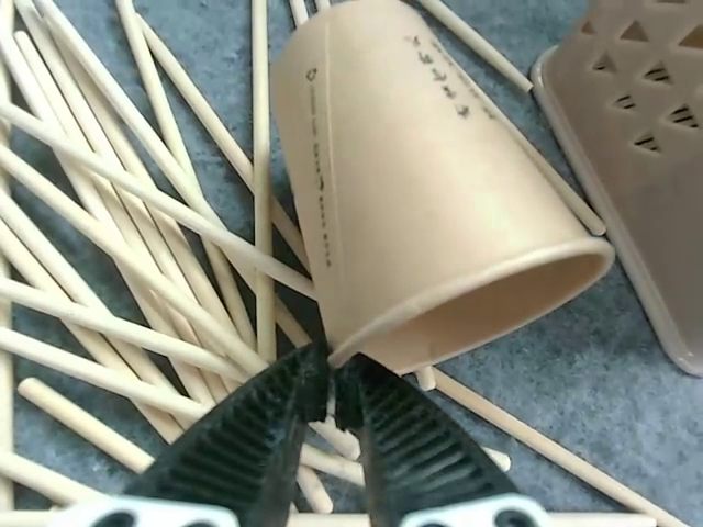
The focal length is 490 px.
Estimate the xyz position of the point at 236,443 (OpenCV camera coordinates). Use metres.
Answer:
(-0.023, 0.032, 0.089)

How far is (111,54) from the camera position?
0.592ft

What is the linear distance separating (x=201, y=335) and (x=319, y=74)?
8.5 cm

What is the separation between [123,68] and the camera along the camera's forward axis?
0.590ft

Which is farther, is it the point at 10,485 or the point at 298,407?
the point at 10,485

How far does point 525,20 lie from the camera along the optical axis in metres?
0.22

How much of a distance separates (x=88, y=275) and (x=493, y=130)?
131mm

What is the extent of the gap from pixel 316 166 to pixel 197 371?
0.246 feet

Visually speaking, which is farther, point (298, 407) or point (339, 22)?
point (339, 22)

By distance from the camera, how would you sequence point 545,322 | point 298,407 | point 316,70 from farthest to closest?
point 545,322, point 316,70, point 298,407

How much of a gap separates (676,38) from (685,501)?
0.497 ft

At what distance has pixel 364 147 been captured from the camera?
0.11 meters

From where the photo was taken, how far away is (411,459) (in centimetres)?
8.5

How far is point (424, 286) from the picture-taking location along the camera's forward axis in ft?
0.31

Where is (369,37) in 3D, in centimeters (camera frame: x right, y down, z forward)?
(0.1, -5.7, 12.5)

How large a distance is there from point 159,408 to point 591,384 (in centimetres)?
14.5

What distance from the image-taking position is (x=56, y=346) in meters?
0.15

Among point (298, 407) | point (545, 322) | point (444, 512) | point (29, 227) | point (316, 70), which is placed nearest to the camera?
point (444, 512)

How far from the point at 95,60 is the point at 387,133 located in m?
0.12

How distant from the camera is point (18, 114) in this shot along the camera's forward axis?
0.16m

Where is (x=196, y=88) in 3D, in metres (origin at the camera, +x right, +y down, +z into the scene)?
(-0.061, -0.063, 0.179)

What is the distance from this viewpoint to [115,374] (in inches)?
5.72

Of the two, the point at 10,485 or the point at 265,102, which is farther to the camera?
the point at 265,102
